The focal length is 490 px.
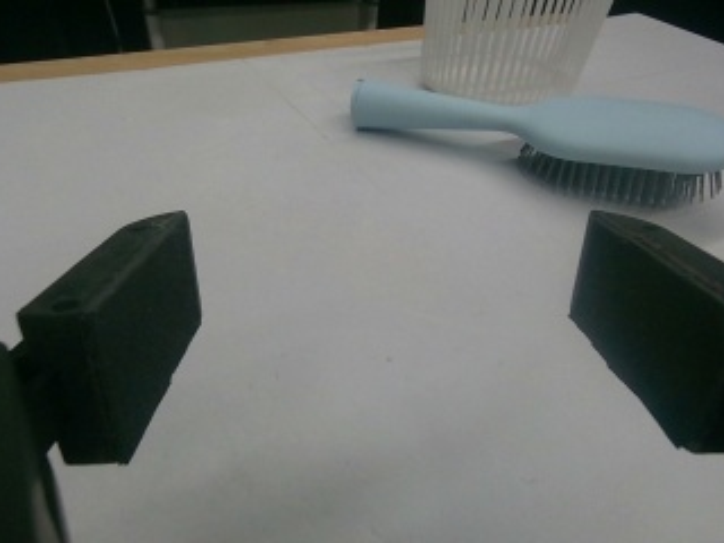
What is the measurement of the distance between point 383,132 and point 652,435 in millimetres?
237

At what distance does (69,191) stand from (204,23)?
5.087 feet

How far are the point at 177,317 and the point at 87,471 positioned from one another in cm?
8.8

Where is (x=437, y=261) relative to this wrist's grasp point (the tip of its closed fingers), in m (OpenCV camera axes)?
(0.031, 0.000, 0.126)

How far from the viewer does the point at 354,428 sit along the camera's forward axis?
16.4 centimetres

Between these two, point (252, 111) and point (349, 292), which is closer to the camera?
point (349, 292)

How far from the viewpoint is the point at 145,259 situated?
82mm

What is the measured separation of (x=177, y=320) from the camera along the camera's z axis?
93 millimetres

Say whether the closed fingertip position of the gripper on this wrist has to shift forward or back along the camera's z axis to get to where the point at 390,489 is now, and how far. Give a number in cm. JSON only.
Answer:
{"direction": "forward", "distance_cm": 4.2}

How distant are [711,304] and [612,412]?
121 millimetres

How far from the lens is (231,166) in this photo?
282 millimetres

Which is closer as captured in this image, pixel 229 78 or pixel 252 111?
pixel 252 111

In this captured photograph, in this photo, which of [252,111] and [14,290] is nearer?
[14,290]

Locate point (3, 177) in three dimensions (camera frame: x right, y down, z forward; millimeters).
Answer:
(-188, -49, 255)

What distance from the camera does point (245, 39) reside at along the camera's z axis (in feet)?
5.44

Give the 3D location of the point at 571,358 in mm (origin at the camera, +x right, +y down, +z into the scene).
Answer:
(83, 35, 195)

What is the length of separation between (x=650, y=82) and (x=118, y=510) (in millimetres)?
520

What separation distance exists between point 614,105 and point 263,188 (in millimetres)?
213

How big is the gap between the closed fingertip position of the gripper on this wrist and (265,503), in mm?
88

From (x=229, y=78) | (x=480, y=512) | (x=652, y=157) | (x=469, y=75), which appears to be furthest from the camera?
(x=229, y=78)

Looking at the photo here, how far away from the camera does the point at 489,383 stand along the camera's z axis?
18.3 centimetres

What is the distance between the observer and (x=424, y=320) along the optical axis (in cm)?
20.4

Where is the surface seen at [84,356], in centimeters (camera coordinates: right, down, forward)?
(-3.8, 1.2, 6.8)

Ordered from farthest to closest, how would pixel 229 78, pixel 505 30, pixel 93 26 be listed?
pixel 93 26 > pixel 229 78 > pixel 505 30

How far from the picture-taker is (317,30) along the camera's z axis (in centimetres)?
177.3

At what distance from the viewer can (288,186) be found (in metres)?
0.27

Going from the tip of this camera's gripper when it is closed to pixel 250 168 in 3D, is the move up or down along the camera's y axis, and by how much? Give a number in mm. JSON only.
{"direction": "up", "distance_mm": 55}
